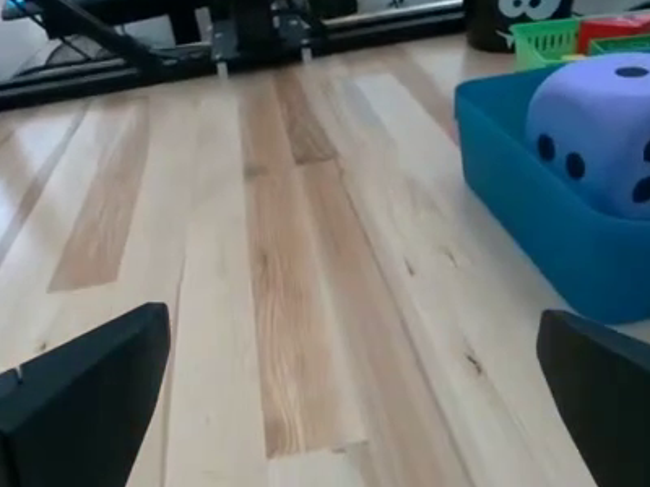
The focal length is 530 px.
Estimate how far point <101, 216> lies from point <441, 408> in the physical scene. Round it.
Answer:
30 cm.
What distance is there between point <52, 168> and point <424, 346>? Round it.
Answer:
40 cm.
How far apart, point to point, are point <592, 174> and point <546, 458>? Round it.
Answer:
16 cm.
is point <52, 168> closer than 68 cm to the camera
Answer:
Yes.
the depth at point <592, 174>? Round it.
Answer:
30 cm.
